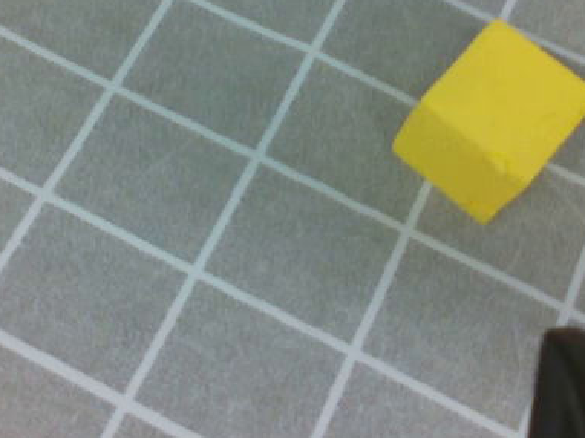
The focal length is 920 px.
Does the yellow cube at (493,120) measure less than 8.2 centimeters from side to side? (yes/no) Yes.
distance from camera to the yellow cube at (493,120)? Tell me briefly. 24.2 centimeters or so.
